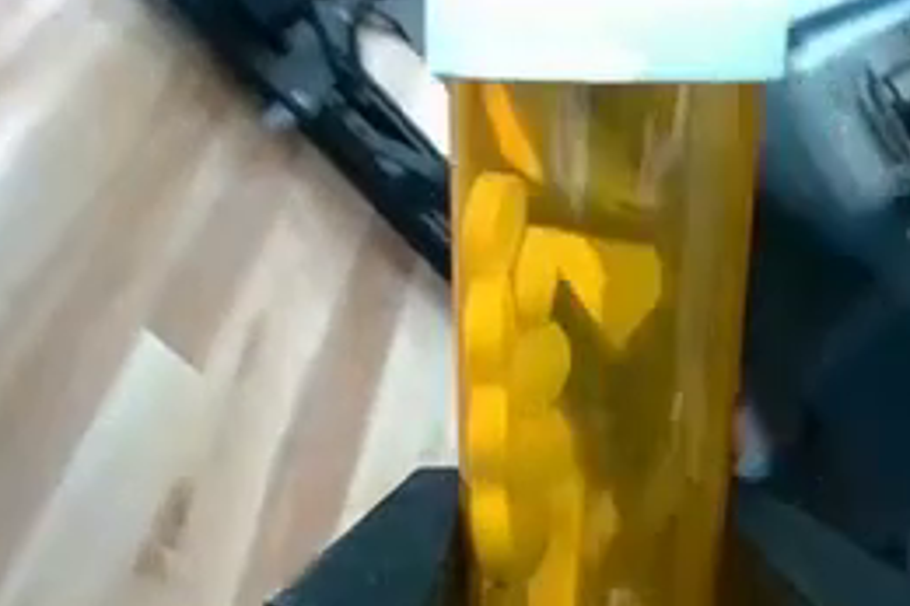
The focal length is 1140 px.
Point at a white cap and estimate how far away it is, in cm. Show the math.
Location: (512, 26)
Endpoints: (425, 29), (785, 29)
Span in pixels = 785 − 425 = 360 px
True span ≈ 2.9 cm
Depth = focal length × true span ÷ span in pixels = 1140 × 2.9 ÷ 360 = 9.2 cm
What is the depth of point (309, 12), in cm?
63.8
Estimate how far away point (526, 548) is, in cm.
10.0
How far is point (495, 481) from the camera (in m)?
0.100
